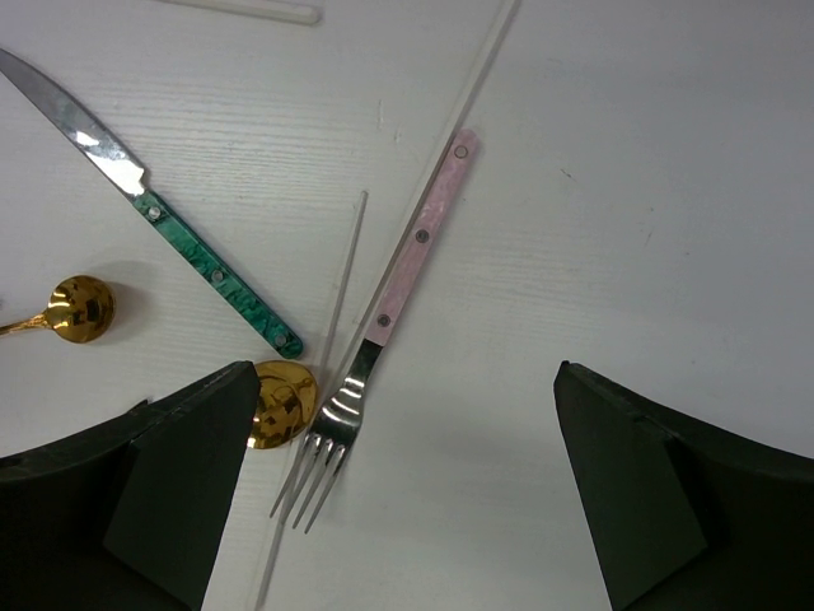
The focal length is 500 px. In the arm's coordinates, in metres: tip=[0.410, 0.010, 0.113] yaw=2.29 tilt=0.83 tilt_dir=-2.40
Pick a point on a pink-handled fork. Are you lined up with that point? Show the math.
Pink-handled fork: pixel (413, 248)
Where the gripper would land if lowered straight down: (410, 337)
Gap right in the picture ≈ 0.003 m
Gap up in the picture ≈ 0.046 m
Picture right, in the arm's axes = (cos(yaw), sin(yaw)) = (cos(2.29), sin(2.29)) = (-0.659, 0.752)
Picture up, in the arm's axes = (-sin(yaw), cos(yaw)) = (-0.752, -0.659)
Move = gap right × picture right + gap up × picture up = 0.003 × (-0.659, 0.752) + 0.046 × (-0.752, -0.659) = (-0.037, -0.028) m
Goal = tip + move = (0.410, 0.010) + (-0.037, -0.028) = (0.373, -0.018) m
Length of the move = √((-0.037)² + (-0.028)²) = 0.046 m
Lined up (within 0.02 m)? 0.046 ≥ 0.02, so no
